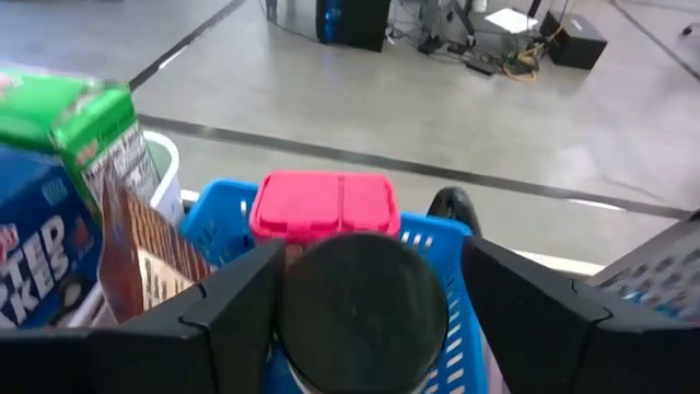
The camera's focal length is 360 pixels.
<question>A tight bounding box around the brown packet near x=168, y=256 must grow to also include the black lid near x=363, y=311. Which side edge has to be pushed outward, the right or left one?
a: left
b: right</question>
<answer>b</answer>
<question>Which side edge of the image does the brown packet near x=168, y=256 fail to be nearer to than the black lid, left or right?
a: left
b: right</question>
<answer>b</answer>
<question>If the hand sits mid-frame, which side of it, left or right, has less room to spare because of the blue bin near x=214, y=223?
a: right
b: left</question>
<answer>b</answer>
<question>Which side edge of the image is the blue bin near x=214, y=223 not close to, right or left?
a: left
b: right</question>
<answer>b</answer>
